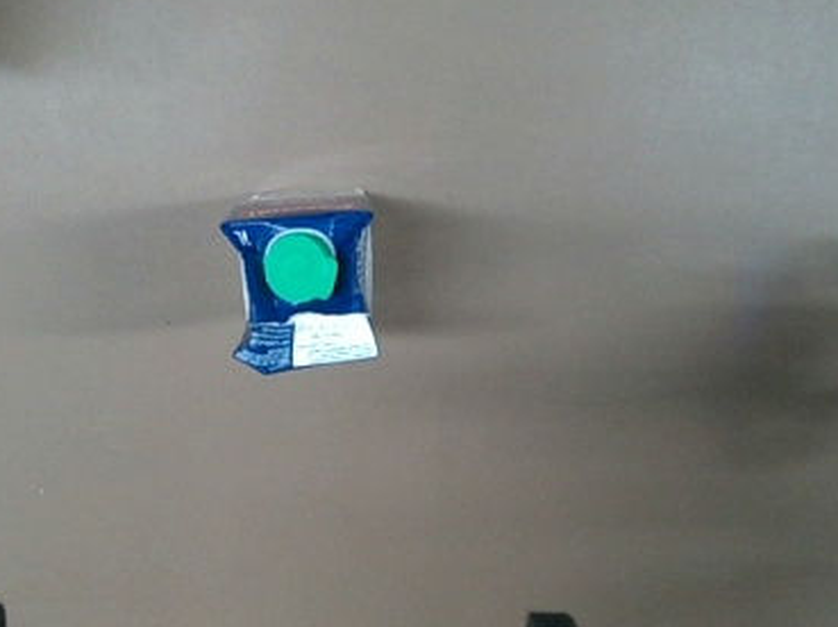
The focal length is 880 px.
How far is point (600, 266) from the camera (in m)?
0.599
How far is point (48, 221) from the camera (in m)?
0.594
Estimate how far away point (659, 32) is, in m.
0.567
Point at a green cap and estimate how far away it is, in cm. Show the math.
Pixel: (303, 266)
Endpoints: (264, 266), (337, 266)
Apparent size = 337 - 264 = 73 px
True size ≈ 3.3 cm
Depth = focal length * true size / apparent size = 880 * 3.3 / 73 = 39.8 cm
